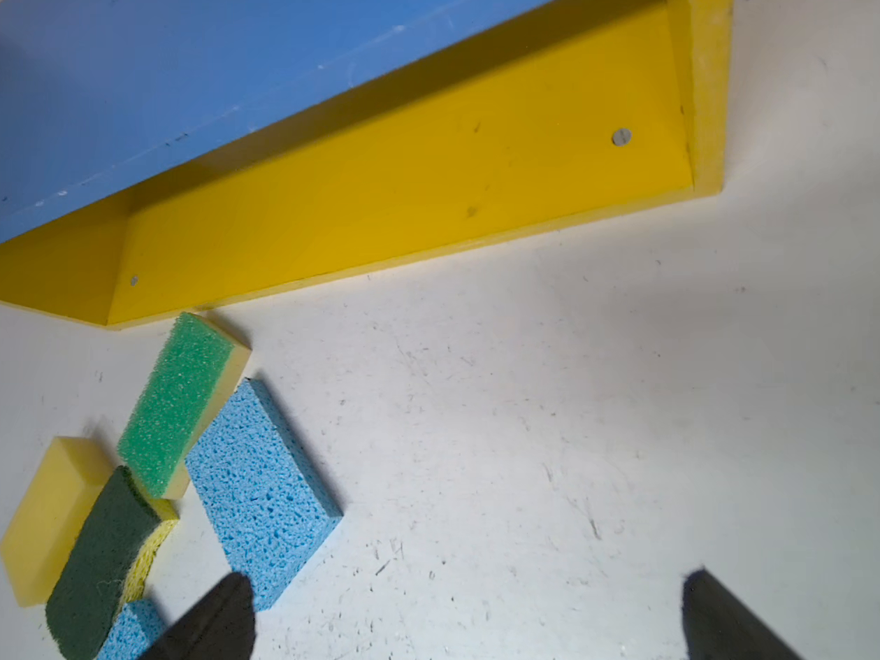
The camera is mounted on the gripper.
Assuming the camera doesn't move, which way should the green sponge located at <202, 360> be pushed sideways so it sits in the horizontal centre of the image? Right
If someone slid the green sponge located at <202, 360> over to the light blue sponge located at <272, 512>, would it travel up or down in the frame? Down
